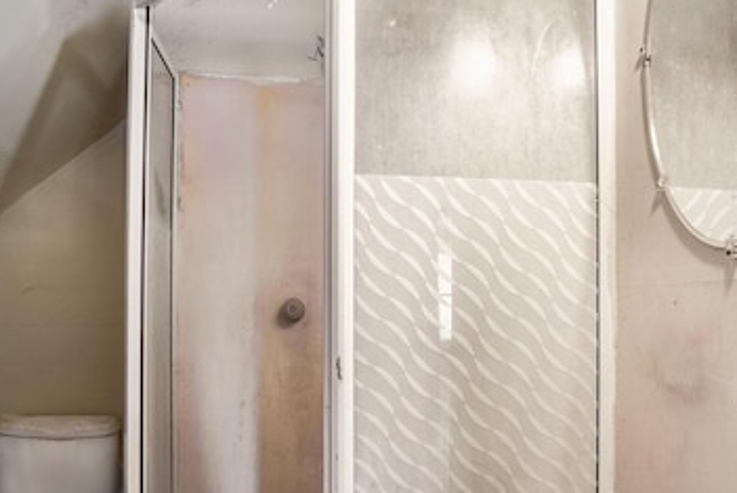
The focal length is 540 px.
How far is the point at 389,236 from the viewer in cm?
98

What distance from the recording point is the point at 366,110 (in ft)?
3.31

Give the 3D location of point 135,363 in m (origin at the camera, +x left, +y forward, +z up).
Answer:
(0.55, 1.32, -0.29)

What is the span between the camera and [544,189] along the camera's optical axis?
1.00 m

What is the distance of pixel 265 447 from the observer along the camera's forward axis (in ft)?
5.91

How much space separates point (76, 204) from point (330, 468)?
67.9 inches

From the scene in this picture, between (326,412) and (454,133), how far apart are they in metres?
0.56

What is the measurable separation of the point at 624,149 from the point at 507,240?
26 cm

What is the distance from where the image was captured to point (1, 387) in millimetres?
2121

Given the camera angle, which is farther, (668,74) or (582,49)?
(582,49)

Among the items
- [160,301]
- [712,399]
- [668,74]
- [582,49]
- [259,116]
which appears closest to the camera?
[712,399]

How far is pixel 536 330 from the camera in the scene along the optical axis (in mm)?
974

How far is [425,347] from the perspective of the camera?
0.96m

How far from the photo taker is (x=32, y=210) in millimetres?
2185

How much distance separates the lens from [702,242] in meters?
0.75

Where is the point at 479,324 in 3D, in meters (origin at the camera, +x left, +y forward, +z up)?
(-0.21, 0.97, -0.15)

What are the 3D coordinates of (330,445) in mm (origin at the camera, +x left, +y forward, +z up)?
(65, 936, -359)

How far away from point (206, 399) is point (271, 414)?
0.22 metres

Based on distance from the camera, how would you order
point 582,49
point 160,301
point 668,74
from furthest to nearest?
point 160,301, point 582,49, point 668,74

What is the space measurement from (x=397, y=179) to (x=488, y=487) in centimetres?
59

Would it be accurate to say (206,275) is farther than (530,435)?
Yes

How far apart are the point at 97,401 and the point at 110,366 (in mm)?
148

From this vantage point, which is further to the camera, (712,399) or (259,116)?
(259,116)
